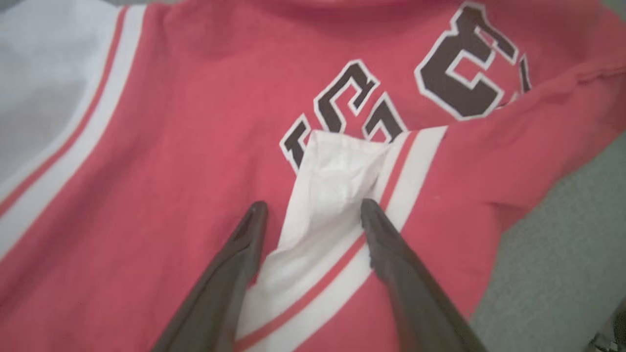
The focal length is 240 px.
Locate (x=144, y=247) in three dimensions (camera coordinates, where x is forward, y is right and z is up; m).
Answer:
(0.094, -0.068, -0.024)

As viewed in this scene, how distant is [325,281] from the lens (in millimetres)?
95

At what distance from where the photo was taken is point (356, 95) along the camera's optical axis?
0.394 feet

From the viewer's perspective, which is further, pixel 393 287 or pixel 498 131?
pixel 498 131

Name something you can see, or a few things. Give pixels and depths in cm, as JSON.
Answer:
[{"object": "folded white sleeve cuff", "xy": [338, 171], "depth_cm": 10.2}]

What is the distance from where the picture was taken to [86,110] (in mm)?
102

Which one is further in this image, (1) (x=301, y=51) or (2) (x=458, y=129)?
(1) (x=301, y=51)

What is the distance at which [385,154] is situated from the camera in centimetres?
10.5

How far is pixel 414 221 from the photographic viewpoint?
0.316 feet

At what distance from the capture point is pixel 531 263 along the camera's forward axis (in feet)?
0.446

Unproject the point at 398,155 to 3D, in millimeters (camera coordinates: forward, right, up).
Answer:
(103, 37, 13)

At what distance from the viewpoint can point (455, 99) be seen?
11.4cm

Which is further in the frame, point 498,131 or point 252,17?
point 252,17

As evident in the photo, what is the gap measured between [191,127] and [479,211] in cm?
12.7

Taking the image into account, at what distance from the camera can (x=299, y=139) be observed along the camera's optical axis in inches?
4.39

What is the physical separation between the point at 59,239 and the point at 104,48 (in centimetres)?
8.7

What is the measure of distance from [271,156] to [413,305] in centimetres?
8.1

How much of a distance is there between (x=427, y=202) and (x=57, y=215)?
149 mm
